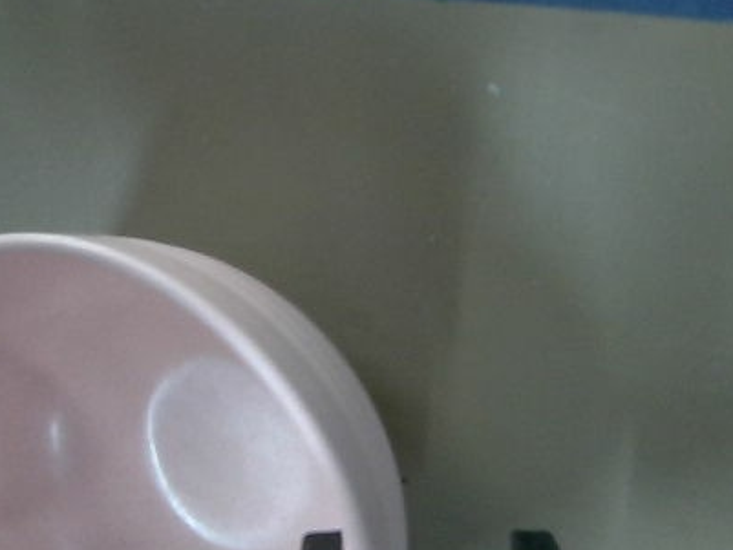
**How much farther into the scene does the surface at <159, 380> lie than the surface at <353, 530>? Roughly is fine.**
I'd say 7 cm.

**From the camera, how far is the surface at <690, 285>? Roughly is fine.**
Looks like 16 cm.

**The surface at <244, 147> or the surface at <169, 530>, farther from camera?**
Looks like the surface at <169, 530>.

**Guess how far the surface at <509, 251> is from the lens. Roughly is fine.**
The surface at <509, 251> sits about 17 cm away.

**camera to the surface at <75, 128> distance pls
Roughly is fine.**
Around 19 cm.

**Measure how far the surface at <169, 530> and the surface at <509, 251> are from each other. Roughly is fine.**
The distance is about 11 cm.

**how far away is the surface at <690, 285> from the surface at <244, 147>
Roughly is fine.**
approx 9 cm

